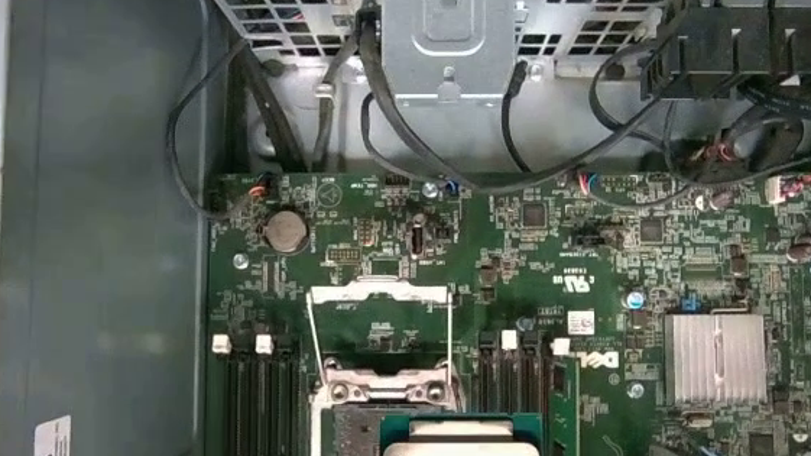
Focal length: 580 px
[request] Ignore everything else; how wide is the finned heatsink near [714, 358], in inches? Digits only.
[reply] 1.8
[request] I'd like the distance from the camera to the finned heatsink near [714, 358]. Use inches. Digits only.
[reply] 10.6
